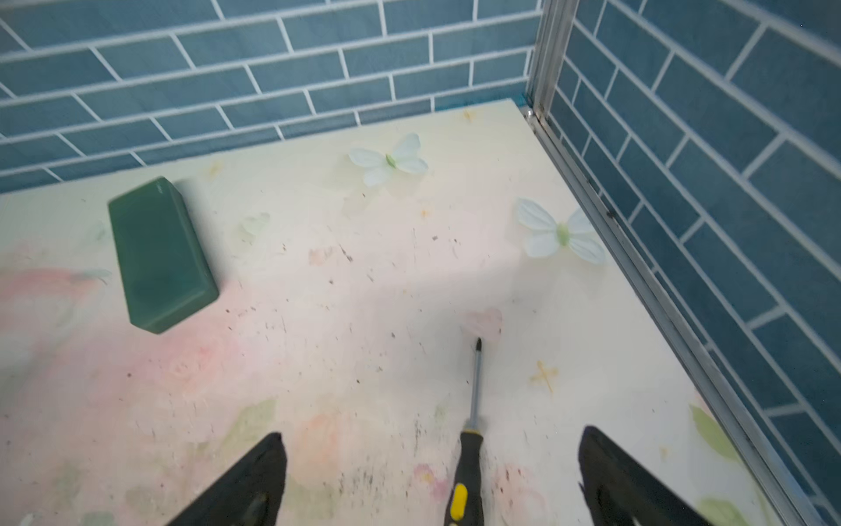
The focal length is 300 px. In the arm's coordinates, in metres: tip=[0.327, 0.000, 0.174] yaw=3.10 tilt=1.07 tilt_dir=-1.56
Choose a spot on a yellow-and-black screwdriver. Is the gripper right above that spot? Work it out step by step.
Yellow-and-black screwdriver: at (469, 460)
Spot straight below the gripper: (445, 468)
Offset right in the picture ≈ 0.019 m
Offset up in the picture ≈ 0.005 m
Picture right, in the arm's axes = (cos(yaw), sin(yaw)) = (cos(3.10), sin(3.10)) = (-0.999, 0.042)
Picture up, in the arm's axes = (-sin(yaw), cos(yaw)) = (-0.042, -0.999)
Move = offset right × picture right + offset up × picture up = 0.019 × (-0.999, 0.042) + 0.005 × (-0.042, -0.999) = (-0.019, -0.004) m
Goal = tip + move = (0.327, 0.000) + (-0.019, -0.004) = (0.308, -0.004) m
Length of the move = √((-0.019)² + (-0.004)²) = 0.019 m
Lined up (within 0.02 m)? 0.019 < 0.02, so yes
